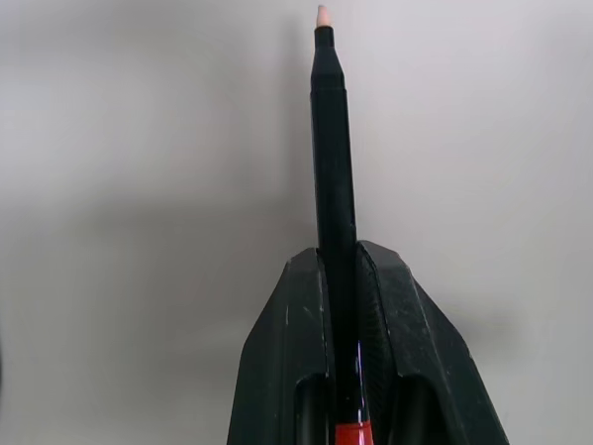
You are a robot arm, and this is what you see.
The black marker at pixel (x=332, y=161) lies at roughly 9 cm from the camera.
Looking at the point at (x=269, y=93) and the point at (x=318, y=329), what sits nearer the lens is the point at (x=318, y=329).
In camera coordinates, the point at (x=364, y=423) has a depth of 8 cm.
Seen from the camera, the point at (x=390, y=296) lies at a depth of 7 cm.
